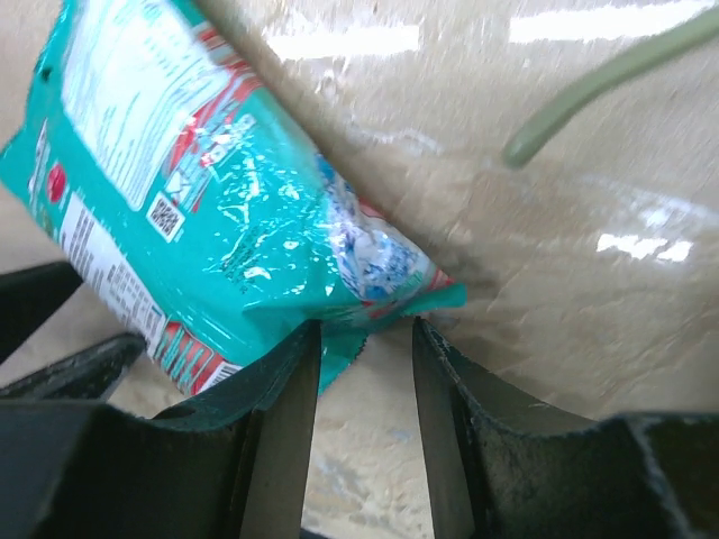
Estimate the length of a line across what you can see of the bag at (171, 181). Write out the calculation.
True size: about 15.1 cm
Opposite edges: (45, 50), (347, 364)
Size in pixels = sqrt((347 - 45)^2 + (364 - 50)^2) = 436 px
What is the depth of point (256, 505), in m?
0.07
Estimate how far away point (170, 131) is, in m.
0.13
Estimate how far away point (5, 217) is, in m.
0.22
